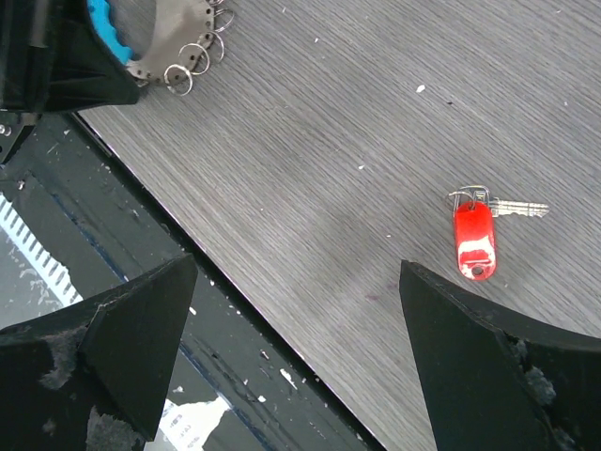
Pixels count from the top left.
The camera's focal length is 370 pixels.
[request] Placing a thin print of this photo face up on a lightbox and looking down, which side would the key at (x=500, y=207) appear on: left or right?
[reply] Right.
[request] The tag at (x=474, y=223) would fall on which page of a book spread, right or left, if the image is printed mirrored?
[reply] Left.
